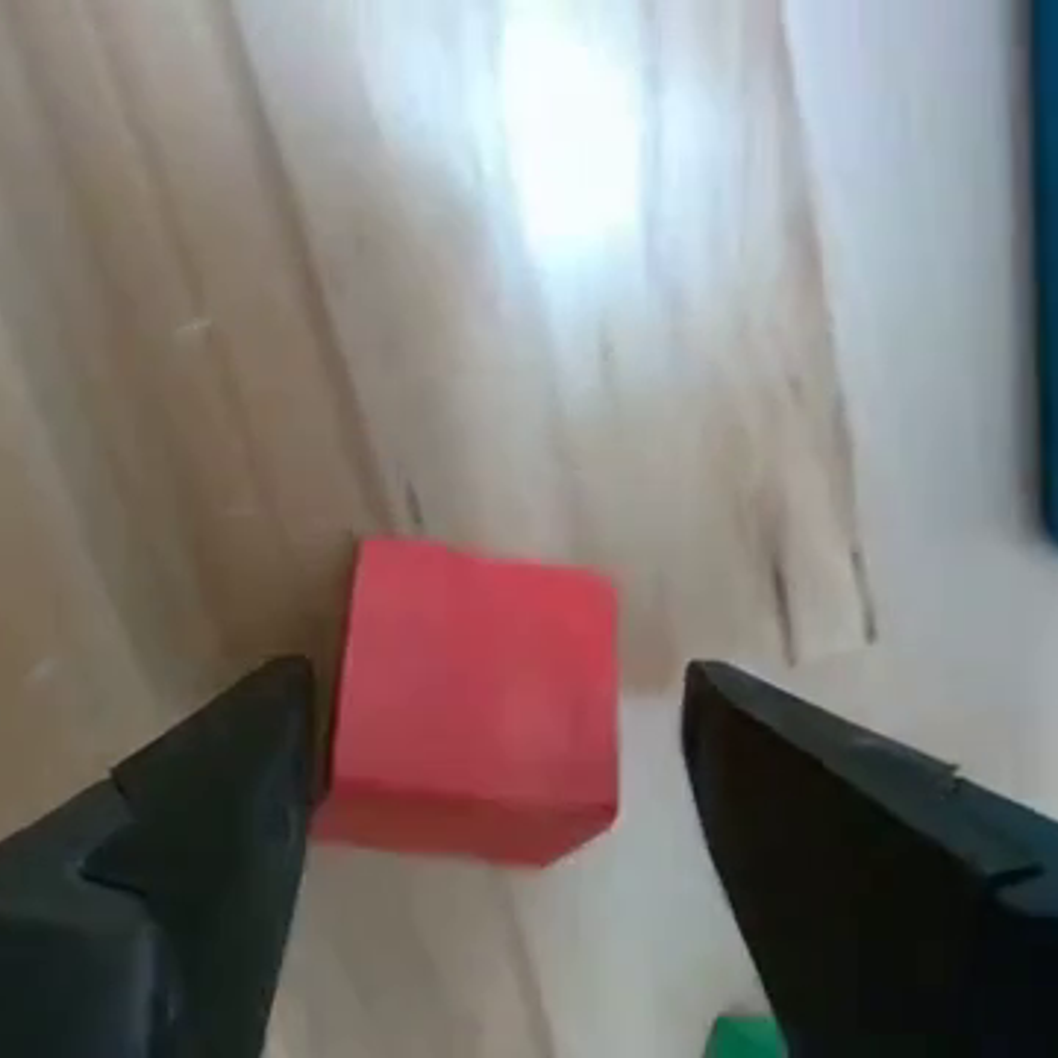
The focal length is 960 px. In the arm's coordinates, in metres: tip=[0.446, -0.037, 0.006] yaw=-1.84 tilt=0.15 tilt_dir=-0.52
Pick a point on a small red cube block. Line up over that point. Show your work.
Small red cube block: at (474, 700)
Going straight down, the gripper lands at: (504, 695)
Gap right in the picture ≈ -0.004 m
Gap up in the picture ≈ 0.004 m
Picture right, in the arm's axes = (cos(yaw), sin(yaw)) = (cos(-1.84), sin(-1.84)) = (-0.266, -0.964)
Picture up, in the arm's axes = (-sin(yaw), cos(yaw)) = (0.964, -0.266)
Move = gap right · picture right + gap up · picture up = -0.004 · (-0.266, -0.964) + 0.004 · (0.964, -0.266) = (0.005, 0.003) m
New position = tip + move = (0.446, -0.037) + (0.005, 0.003) = (0.451, -0.034) m
Distance to move = √(0.005² + 0.003²) = 0.006 m
Lined up to begin with (within 0.02 m)? 0.006 < 0.02, so yes
